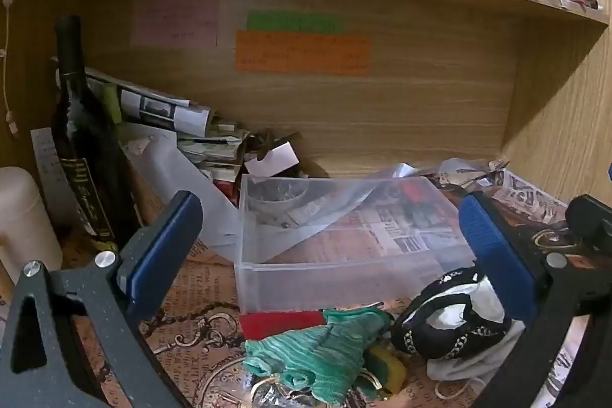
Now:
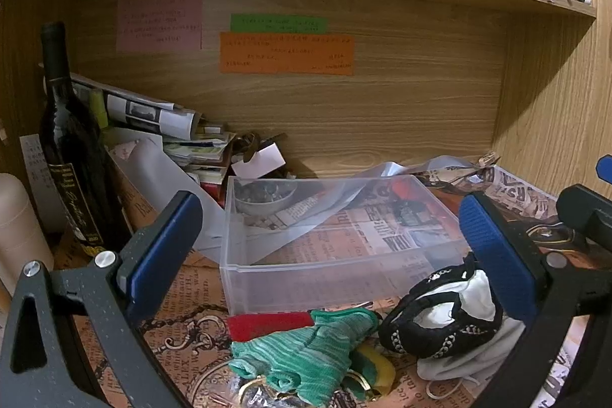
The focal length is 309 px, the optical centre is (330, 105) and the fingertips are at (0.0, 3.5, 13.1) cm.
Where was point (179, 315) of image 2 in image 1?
[189, 312]
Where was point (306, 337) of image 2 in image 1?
[320, 335]
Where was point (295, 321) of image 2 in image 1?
[308, 320]
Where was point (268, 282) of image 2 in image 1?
[280, 281]
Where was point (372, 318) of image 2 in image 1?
[384, 319]
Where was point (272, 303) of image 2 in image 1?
[283, 302]
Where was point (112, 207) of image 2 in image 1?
[125, 202]
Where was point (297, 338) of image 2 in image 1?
[311, 336]
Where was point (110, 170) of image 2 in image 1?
[123, 166]
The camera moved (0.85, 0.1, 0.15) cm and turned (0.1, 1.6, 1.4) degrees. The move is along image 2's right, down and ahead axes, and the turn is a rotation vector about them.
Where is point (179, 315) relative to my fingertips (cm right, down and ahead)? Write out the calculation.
Same point in image 1: (189, 312)
Lens distortion: too large to triangulate
Depth ≈ 22.7 cm
Right of the camera ≈ -15.0 cm
Down from the camera ≈ 20.9 cm
Offset = (right, down, depth) - fingertips = (-15.0, 20.9, 22.7) - (0.0, 3.5, 13.1) = (-15.0, 17.4, 9.6) cm
Between the fingers? no
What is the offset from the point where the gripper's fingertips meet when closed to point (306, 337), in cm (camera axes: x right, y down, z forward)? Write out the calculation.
Same point in image 1: (320, 335)
Lens distortion: too large to triangulate
Depth ≈ 16.6 cm
Right of the camera ≈ -1.6 cm
Down from the camera ≈ 15.8 cm
Offset = (right, down, depth) - fingertips = (-1.6, 15.8, 16.6) - (0.0, 3.5, 13.1) = (-1.6, 12.3, 3.5) cm
Between the fingers? no
